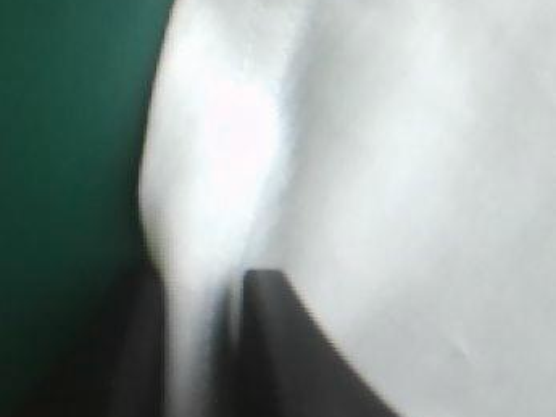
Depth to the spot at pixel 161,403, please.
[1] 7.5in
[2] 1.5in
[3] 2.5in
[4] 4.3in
4
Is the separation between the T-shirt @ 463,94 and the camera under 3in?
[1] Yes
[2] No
2
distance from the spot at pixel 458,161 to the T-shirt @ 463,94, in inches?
0.4in
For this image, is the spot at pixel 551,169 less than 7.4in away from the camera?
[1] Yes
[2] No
1
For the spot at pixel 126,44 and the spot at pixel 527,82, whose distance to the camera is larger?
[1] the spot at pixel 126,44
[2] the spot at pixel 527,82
2
